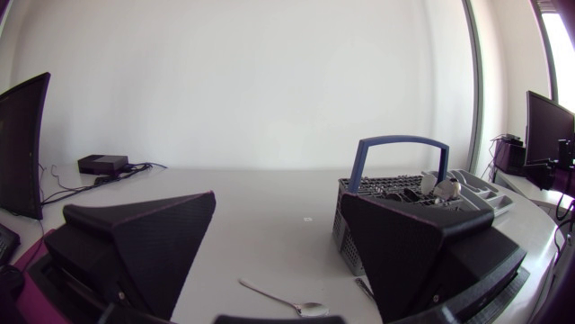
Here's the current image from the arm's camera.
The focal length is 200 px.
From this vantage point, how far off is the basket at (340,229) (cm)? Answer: 32.8
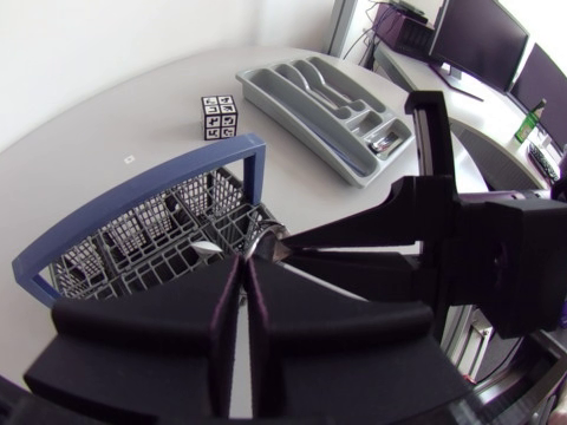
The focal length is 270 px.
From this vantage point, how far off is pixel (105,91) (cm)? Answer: 51.0
